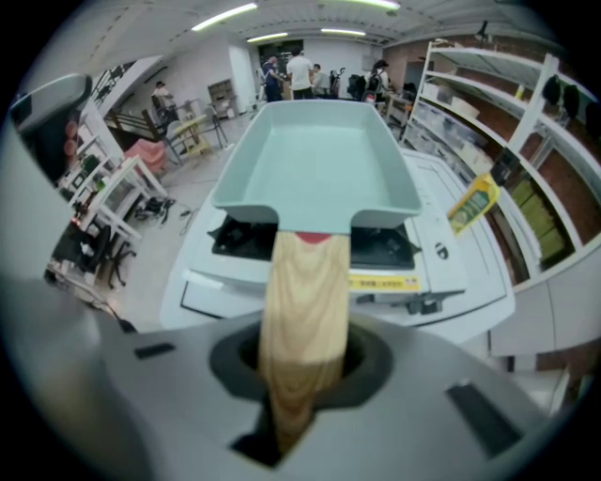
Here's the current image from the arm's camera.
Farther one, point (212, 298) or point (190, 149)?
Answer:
Point (190, 149), I'd say.
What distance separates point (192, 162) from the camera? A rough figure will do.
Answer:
That's 2.1 metres.
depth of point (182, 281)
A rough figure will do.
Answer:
Maybe 0.2 metres.
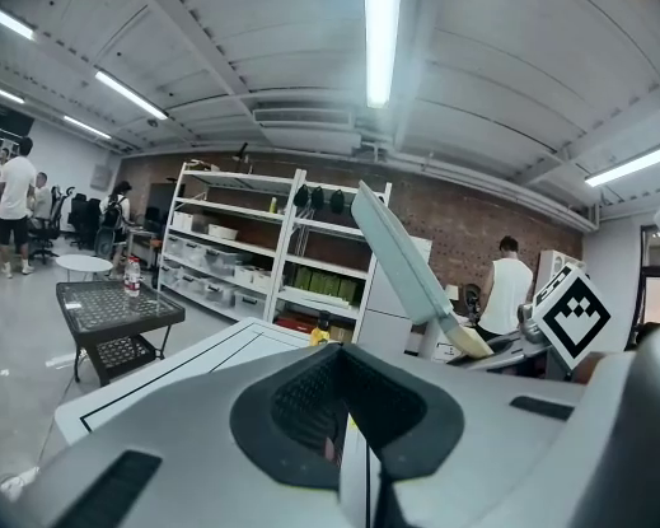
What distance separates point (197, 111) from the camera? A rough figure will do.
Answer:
That's 2.2 metres.
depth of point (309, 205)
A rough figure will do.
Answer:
Maybe 2.5 metres.
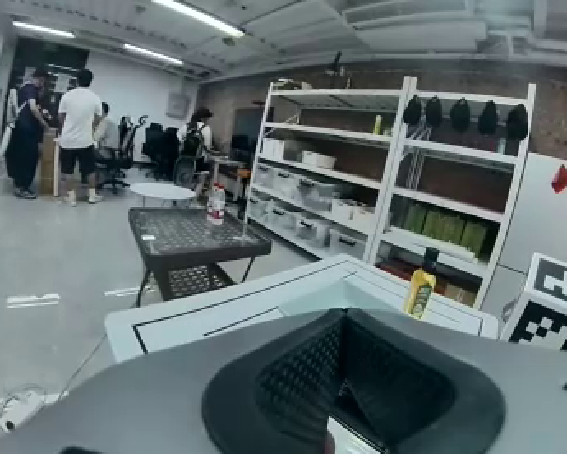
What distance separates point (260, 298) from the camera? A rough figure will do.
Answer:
That's 0.6 metres.
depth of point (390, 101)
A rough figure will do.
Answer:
Maybe 2.0 metres.
